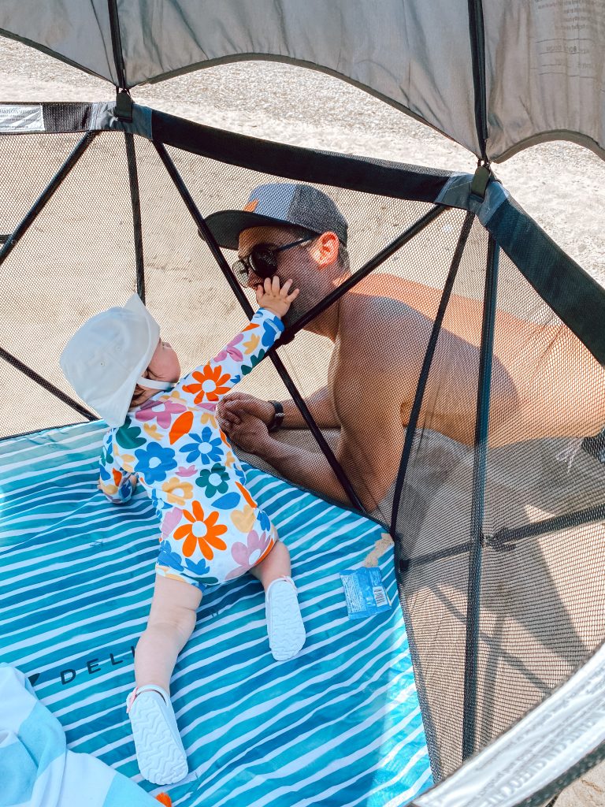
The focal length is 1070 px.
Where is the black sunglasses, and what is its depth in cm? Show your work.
Pixel: (262, 260)
Edge pixels: (235, 274), (313, 234)
Size in pixels = sqrt((313 - 235)^2 + (274 - 234)^2) = 88 px
Real size: about 15.0 cm
Distance from the camera = focal length * real size / size in pixels = 1070 * 15.0 / 88 = 182.4 cm
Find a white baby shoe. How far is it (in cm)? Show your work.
Pixel: (157, 735)
Edge pixels: (142, 686), (169, 783)
Size in pixels = sqrt((169 - 142)^2 + (783 - 686)^2) = 101 px
Real size: about 14.3 cm
Distance from the camera = focal length * real size / size in pixels = 1070 * 14.3 / 101 = 151.5 cm
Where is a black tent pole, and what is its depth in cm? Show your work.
Pixel: (478, 510)
Edge pixels: (466, 756), (491, 236)
Size in pixels = sqrt((491 - 466)^2 + (756 - 236)^2) = 521 px
Real size: about 72.6 cm
Distance from the camera = focal length * real size / size in pixels = 1070 * 72.6 / 521 = 149.1 cm
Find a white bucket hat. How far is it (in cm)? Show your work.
Pixel: (112, 358)
Edge pixels: (93, 408), (136, 295)
Size in pixels = sqrt((136 - 93)^2 + (408 - 295)^2) = 121 px
Real size: about 18.9 cm
Distance from the camera = focal length * real size / size in pixels = 1070 * 18.9 / 121 = 167.1 cm
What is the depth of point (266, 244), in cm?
178.3
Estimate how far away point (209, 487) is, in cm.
170.0
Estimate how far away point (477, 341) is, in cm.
155.4
